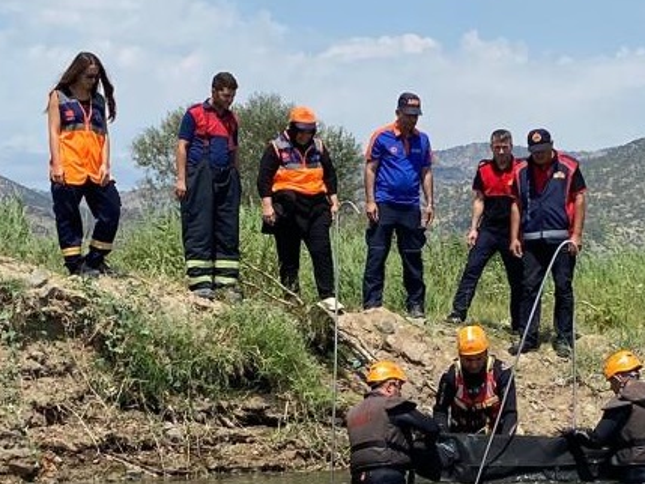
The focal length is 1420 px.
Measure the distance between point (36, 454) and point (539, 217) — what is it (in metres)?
5.73

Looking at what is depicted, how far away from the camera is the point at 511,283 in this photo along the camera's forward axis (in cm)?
1588

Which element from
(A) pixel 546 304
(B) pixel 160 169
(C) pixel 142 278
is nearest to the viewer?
(C) pixel 142 278

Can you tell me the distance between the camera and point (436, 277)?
19.0 meters

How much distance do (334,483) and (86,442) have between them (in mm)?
2245

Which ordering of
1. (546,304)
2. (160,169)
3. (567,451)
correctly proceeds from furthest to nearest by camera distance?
(160,169) → (546,304) → (567,451)

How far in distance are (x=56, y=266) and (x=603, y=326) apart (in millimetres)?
6896

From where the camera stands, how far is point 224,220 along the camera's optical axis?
14.3 meters

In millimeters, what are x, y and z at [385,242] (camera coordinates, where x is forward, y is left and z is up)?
(15122, -672, -8)

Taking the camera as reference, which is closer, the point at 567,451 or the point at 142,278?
the point at 567,451

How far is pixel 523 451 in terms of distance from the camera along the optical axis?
12224mm

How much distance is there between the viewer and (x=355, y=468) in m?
11.9

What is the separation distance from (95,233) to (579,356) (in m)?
5.64

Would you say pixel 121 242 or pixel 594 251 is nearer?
pixel 121 242

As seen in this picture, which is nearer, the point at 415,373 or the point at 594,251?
the point at 415,373

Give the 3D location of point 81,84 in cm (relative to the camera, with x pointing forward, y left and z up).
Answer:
(1353, 225, 147)

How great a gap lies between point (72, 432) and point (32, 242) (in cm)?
360

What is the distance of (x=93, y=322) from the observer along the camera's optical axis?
13421 mm

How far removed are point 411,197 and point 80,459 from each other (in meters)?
4.60

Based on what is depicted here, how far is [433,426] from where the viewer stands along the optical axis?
1183cm

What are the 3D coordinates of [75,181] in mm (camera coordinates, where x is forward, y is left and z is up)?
(13383, 2288, 565)

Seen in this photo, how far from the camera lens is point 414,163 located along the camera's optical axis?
1517 cm

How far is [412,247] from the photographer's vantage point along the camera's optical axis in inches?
604
